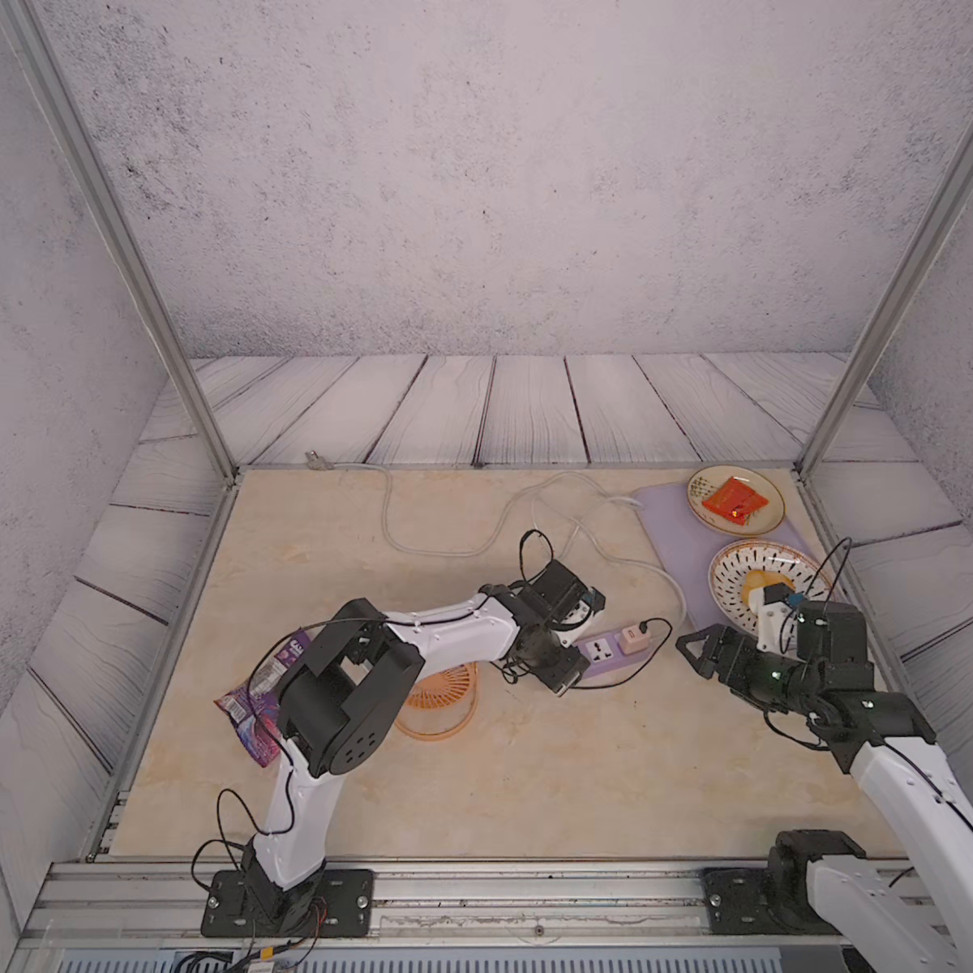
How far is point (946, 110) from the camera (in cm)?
79.9
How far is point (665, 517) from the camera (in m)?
1.153
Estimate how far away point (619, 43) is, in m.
0.743
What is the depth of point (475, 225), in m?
0.907
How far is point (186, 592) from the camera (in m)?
1.103
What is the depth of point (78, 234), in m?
0.827
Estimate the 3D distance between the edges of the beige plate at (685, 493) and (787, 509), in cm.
18.0
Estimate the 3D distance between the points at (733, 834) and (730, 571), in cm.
41.5
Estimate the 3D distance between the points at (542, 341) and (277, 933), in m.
0.903
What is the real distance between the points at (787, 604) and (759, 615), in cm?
3.4
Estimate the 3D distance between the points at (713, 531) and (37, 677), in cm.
103.3
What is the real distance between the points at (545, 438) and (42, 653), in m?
0.871
